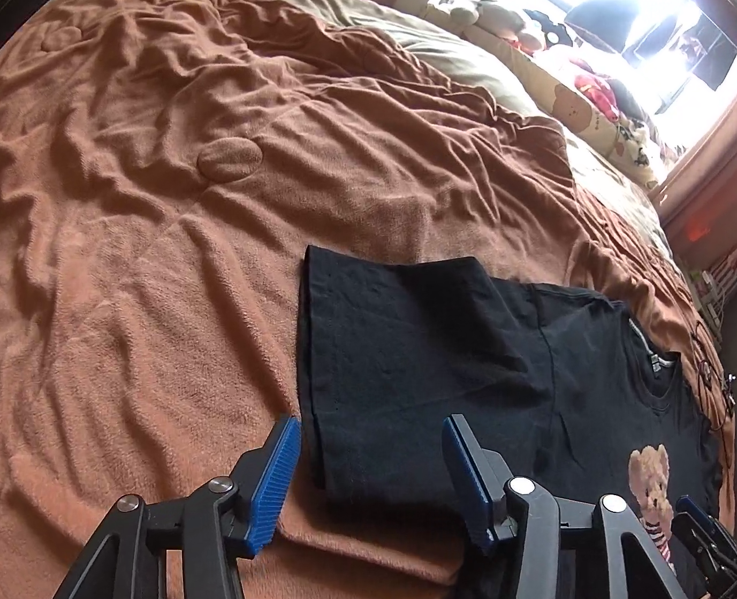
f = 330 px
Tell me the distance between the camera and the wrinkled brown blanket at pixel <152, 205>.
202 mm
How far into the scene is the spot at <268, 162>, counting from the camera?
247 mm
What is the depth value of the spot at <584, 366>?
247 mm
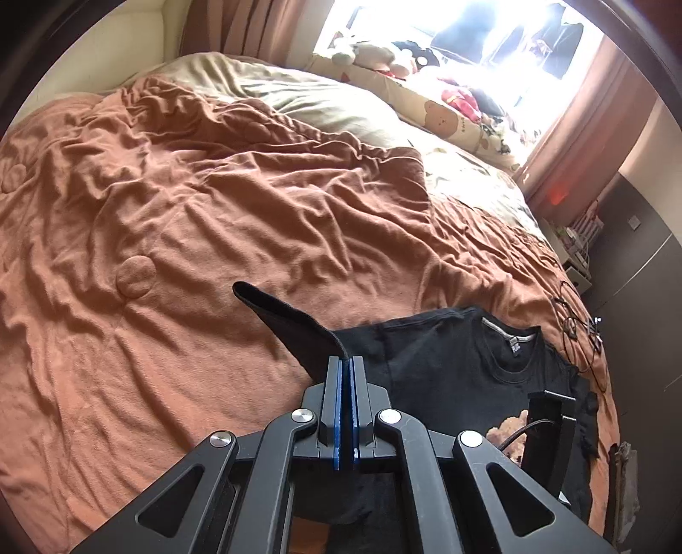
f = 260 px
Tell me the distance between the camera and the black T-shirt at pixel <451, 353>.
311 mm
How far into the scene is the brown bed cover at pixel <212, 222>, counting from the camera?
283 mm
What is the depth value of the spot at <477, 100>?
984 mm
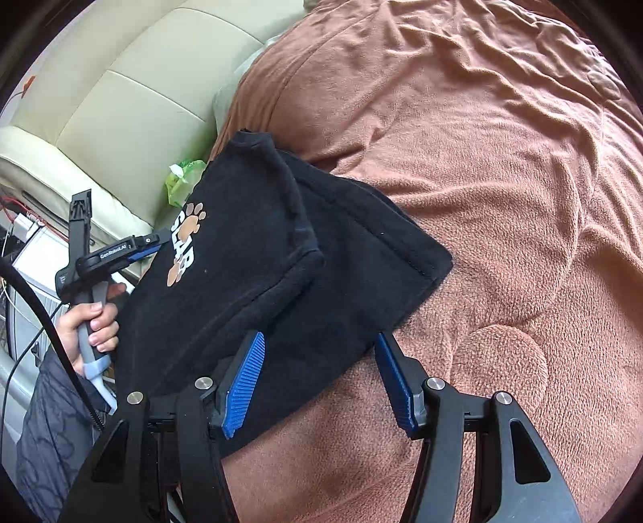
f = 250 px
Tell me the distance between the camera and the rust-brown fleece blanket at pixel <502, 200>.
143 mm
How far into the scene is the spot at <193, 398>, counting from the camera?
69 mm
What is the depth value of the small T-shirt at pixel <257, 281>?
170 mm
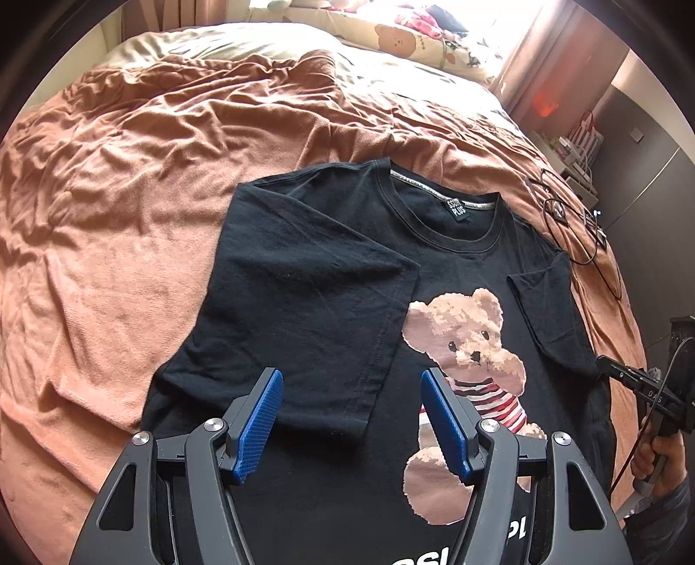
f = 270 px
Tell me the distance between the camera and the spot at <138, 300>.
188 mm
How far into the scene is the black T-shirt at pixel <303, 283>, counting from the camera?
220 mm
What is the depth value of the spot at <452, 84>?
727 mm
